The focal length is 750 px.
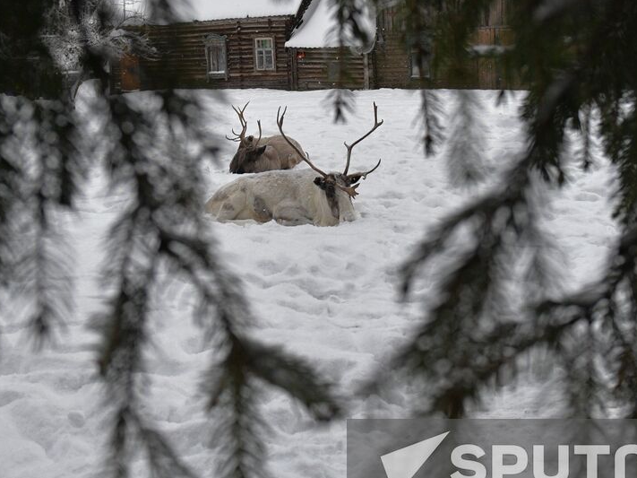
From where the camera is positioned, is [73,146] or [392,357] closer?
[392,357]

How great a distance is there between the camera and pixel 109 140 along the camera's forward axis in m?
1.26

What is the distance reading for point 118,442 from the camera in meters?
1.18

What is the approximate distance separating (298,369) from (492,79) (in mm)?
13100

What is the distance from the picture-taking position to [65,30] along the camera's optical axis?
4.54ft

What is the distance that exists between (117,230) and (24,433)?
2.91 metres

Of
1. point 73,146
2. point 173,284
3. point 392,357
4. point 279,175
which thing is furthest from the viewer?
point 279,175

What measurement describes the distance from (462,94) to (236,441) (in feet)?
3.30

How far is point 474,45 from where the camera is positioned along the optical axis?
1780 mm

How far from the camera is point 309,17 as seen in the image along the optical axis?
2629mm

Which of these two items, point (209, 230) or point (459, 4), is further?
point (459, 4)

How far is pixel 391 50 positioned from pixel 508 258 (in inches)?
47.5

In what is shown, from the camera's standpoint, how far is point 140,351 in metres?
1.18

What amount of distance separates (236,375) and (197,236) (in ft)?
0.79

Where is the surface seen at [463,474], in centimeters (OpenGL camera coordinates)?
(24, -40, -130)

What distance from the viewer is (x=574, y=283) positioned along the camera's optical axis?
5138 millimetres

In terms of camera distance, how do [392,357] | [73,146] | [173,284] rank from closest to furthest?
[392,357]
[73,146]
[173,284]

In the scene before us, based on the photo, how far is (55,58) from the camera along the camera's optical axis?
4.47 ft

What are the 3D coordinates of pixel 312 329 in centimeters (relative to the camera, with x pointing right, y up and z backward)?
(-4, -58, -488)

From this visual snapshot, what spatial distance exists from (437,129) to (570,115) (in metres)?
0.50

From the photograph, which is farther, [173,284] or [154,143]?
[173,284]

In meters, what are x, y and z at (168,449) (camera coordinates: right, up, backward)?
(-0.23, -0.33, -1.18)

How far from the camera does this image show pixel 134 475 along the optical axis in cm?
327
